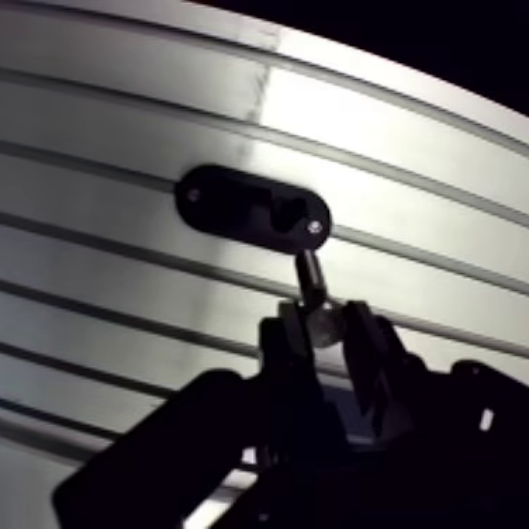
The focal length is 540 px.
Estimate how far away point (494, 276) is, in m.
0.379
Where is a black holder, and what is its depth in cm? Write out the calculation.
Position in the image: (253, 208)
Edges: (173, 188), (330, 230)
Apparent size = √((330 − 173)² + (230 − 188)²) = 163 px
Real size ≈ 10.6 cm
Depth = focal length × real size / apparent size = 540 × 10.6 / 163 = 35.1 cm
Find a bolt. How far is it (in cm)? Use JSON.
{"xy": [310, 289], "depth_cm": 19.2}
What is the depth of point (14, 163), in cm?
34.7
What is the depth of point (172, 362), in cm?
38.6
